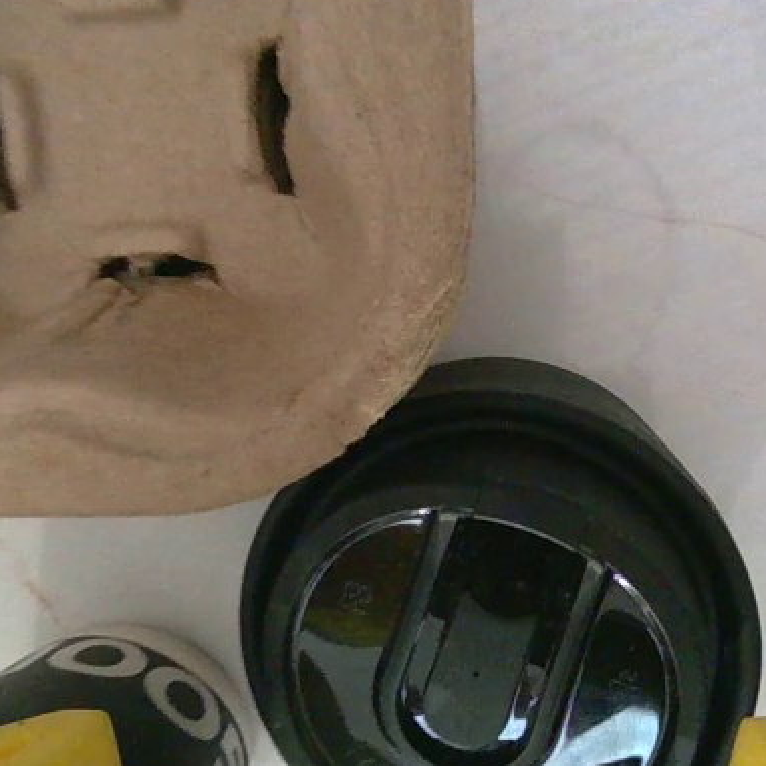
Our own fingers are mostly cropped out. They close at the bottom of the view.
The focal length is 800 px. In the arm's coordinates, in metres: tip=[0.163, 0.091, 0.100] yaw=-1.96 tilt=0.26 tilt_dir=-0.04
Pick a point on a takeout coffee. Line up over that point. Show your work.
Takeout coffee: at (500, 642)
Where the gripper would land: (440, 652)
Gap right in the image: about 0.009 m
Gap up in the image: about 0.002 m
Image right, in the arm's axes = (cos(yaw), sin(yaw)) = (cos(-1.96), sin(-1.96)) = (-0.379, -0.925)
Image up, in the arm's axes = (-sin(yaw), cos(yaw)) = (0.925, -0.379)
Move = gap right * image right + gap up * image up = 0.009 * (-0.379, -0.925) + 0.002 * (0.925, -0.379) = (-0.002, -0.009) m
New position = tip + move = (0.163, 0.091) + (-0.002, -0.009) = (0.161, 0.082) m
Length of the move = sqrt((-0.002)^2 + (-0.009)^2) = 0.009 m
Lined up already (within 0.02 m)? 0.009 < 0.02, so yes
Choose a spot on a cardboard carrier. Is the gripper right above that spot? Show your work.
Cardboard carrier: at (115, 248)
Where the gripper would land: (440, 652)
Gap right in the image: about -0.054 m
Gap up in the image: about 0.060 m
Image right, in the arm's axes = (cos(yaw), sin(yaw)) = (cos(-1.96), sin(-1.96)) = (-0.379, -0.925)
Image up, in the arm's axes = (-sin(yaw), cos(yaw)) = (0.925, -0.379)
Move = gap right * image right + gap up * image up = -0.054 * (-0.379, -0.925) + 0.060 * (0.925, -0.379) = (0.076, 0.027) m
New position = tip + move = (0.163, 0.091) + (0.076, 0.027) = (0.239, 0.118) m
Length of the move = sqrt(0.076^2 + 0.027^2) = 0.081 m
Lined up (within 0.02 m)? 0.081 >= 0.02, so no
